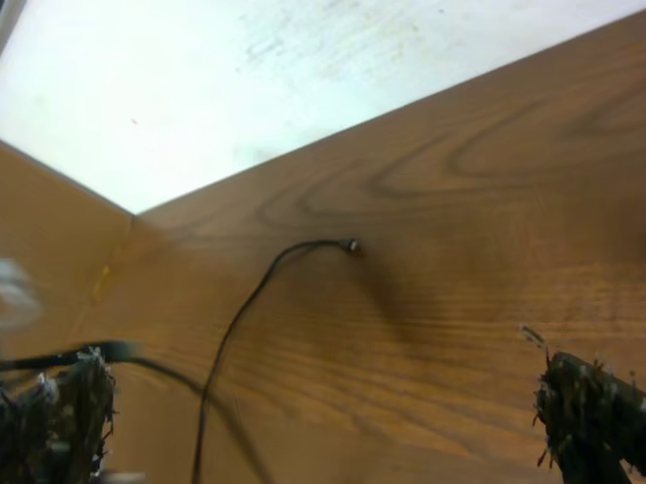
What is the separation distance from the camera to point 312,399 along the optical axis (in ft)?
1.266

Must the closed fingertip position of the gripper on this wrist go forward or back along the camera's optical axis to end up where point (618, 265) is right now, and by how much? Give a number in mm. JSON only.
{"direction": "forward", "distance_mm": 178}

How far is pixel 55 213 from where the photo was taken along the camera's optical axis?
0.888 metres

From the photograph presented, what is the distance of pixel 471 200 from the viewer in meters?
0.373

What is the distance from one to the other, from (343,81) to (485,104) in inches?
6.28

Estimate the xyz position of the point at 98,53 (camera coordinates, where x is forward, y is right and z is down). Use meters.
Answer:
(0.551, -0.289, -0.244)

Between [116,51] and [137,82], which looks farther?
[137,82]

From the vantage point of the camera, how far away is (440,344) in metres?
0.329

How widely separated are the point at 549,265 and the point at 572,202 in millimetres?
51

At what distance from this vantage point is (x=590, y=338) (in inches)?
10.41

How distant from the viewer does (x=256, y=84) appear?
0.531 meters

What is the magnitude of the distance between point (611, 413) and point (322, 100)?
49.9 cm

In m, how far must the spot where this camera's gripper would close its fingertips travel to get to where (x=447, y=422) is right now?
0.237

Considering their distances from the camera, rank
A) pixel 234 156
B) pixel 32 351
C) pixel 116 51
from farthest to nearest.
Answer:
pixel 32 351, pixel 234 156, pixel 116 51

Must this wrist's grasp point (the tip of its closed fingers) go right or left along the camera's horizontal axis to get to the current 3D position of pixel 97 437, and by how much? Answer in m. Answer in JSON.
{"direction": "left", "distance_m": 0.046}

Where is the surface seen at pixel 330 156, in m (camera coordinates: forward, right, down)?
(0.559, 0.009, -0.109)

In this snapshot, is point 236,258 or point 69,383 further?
point 236,258

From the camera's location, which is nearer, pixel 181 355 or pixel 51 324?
pixel 181 355

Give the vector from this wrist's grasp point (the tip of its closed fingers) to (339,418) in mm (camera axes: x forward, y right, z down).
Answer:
(262, 16, 110)

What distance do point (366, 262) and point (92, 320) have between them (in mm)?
682

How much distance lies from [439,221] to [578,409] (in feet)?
1.037

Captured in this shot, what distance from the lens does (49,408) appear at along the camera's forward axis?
7.8cm

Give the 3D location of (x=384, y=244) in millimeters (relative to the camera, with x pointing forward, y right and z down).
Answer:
(419, 58, 2)

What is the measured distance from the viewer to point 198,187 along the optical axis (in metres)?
0.807

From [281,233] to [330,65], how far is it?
0.206 m

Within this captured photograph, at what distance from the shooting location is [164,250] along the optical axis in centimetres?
78.0

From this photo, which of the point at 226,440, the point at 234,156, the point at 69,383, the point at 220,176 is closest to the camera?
the point at 69,383
